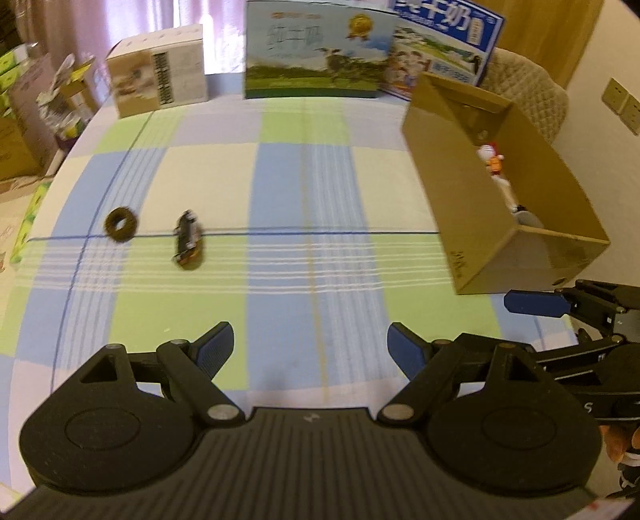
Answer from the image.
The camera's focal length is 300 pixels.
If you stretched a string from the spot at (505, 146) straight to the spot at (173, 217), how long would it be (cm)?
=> 59.6 cm
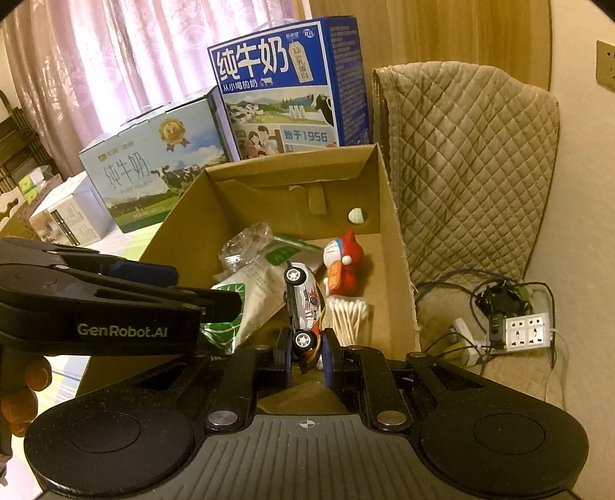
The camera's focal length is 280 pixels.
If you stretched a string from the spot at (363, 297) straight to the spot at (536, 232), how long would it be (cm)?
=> 56.7 cm
